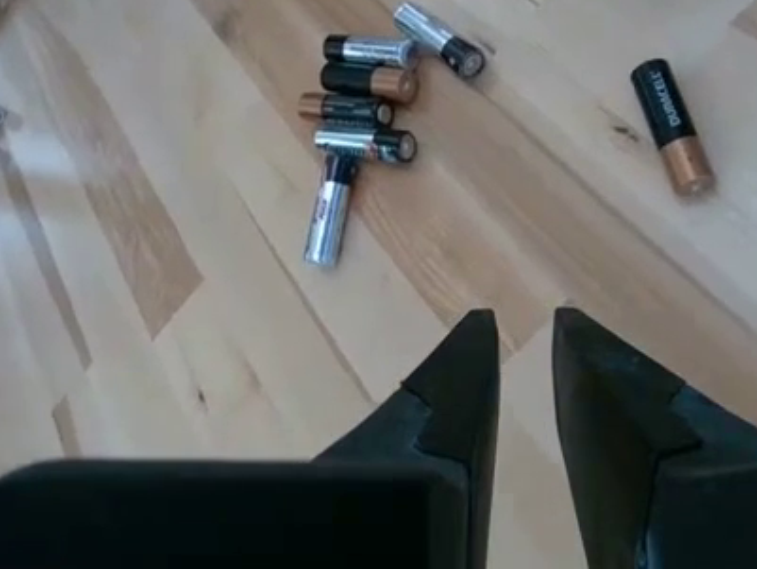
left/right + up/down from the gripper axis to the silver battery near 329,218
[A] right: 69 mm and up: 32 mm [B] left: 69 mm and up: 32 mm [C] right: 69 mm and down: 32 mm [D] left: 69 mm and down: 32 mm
D
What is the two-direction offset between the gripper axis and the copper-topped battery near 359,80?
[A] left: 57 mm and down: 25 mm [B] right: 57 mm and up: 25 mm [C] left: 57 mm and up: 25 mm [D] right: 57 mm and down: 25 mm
C
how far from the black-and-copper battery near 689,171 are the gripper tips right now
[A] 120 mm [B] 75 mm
A
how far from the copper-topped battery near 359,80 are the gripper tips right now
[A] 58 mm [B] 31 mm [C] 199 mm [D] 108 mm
C
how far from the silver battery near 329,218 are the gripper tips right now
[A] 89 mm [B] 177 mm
B
